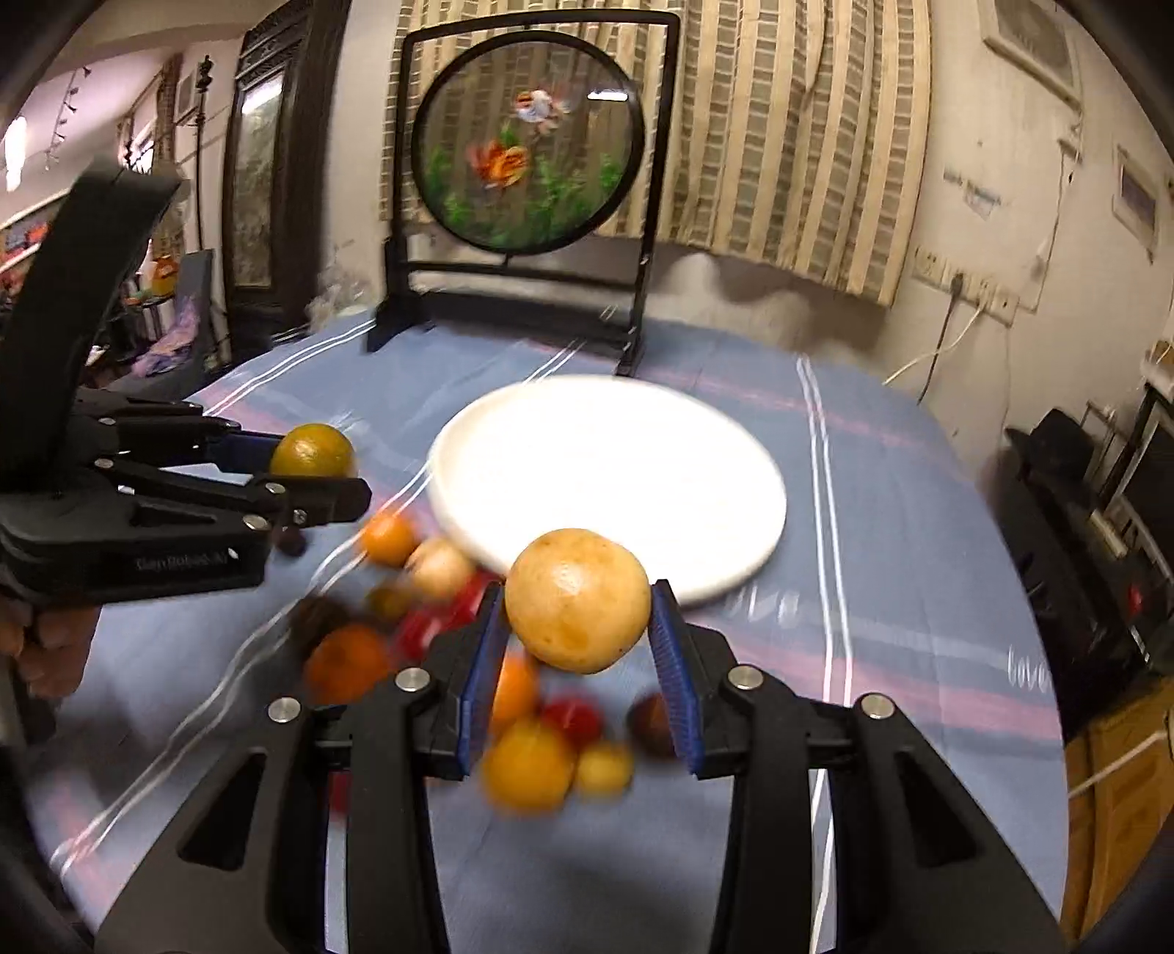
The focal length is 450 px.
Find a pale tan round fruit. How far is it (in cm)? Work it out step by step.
Pixel: (579, 599)
Endpoints: (509, 568), (643, 634)
Size in pixels = √((643 − 509)² + (634 − 568)²) = 149 px
True size ≈ 3.7 cm
Distance = focal length × true size ÷ size in pixels = 450 × 3.7 ÷ 149 = 11.2 cm
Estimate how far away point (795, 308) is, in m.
0.981
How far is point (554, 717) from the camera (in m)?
0.174
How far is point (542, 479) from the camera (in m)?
0.340
